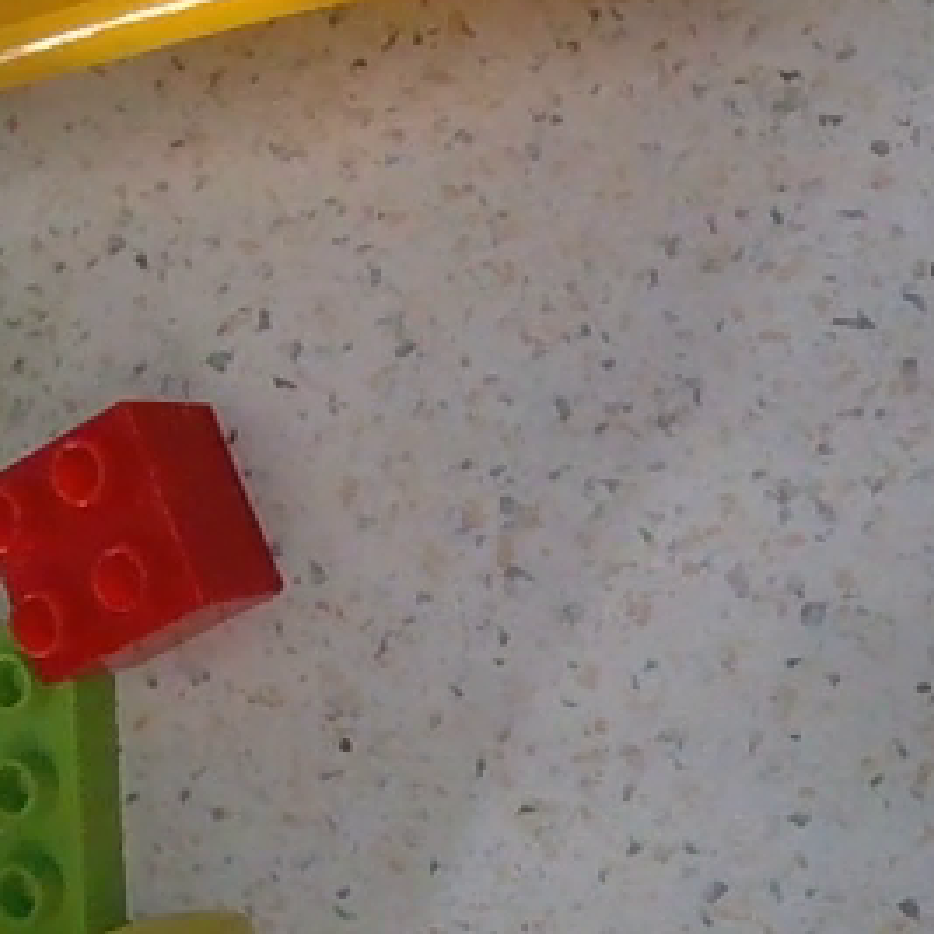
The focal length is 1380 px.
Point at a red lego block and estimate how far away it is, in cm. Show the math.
Pixel: (124, 536)
Edges: (9, 593), (240, 477)
Size in pixels = sqrt((240 - 9)^2 + (593 - 477)^2) = 258 px
Actual size ≈ 3.6 cm
Depth = focal length * actual size / size in pixels = 1380 * 3.6 / 258 = 19.3 cm
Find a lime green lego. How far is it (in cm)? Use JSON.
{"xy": [15, 774], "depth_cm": 20.8}
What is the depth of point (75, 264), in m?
0.217
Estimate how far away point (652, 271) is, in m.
0.187
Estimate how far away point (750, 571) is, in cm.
18.3
